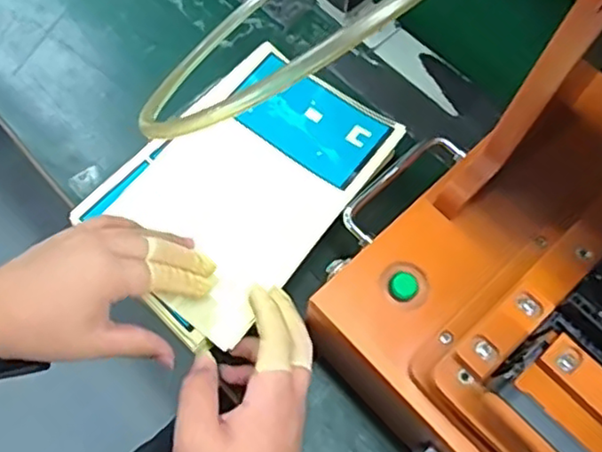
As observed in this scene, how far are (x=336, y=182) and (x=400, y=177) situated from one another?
0.049 meters

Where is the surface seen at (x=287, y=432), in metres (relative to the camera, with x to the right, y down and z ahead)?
(-0.010, 0.121, 0.389)

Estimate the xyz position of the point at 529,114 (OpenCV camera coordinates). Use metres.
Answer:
(0.118, -0.059, 0.345)

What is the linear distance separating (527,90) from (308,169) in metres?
0.208

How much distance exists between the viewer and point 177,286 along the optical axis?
0.431 meters

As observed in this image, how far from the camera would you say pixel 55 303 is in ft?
1.276

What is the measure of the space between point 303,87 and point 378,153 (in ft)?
0.289

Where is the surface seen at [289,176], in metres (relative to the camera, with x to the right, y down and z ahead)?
(-0.010, -0.040, 0.504)

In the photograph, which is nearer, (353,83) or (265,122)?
(265,122)

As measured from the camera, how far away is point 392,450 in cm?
48.8

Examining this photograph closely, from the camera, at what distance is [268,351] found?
0.403 metres

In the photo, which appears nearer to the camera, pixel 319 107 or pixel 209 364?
pixel 209 364

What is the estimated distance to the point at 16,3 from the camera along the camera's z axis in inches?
24.96

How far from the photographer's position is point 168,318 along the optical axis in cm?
46.9

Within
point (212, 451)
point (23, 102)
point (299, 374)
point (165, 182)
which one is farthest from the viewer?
point (23, 102)

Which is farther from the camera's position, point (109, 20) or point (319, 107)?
point (109, 20)

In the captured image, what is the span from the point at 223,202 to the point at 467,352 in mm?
227

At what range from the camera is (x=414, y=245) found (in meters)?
0.412

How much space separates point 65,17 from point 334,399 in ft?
1.498

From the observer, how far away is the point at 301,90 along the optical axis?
54.1 cm

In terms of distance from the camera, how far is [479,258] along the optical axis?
16.26 inches

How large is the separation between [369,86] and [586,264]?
287 mm

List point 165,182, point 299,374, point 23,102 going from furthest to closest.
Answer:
point 23,102 > point 165,182 > point 299,374
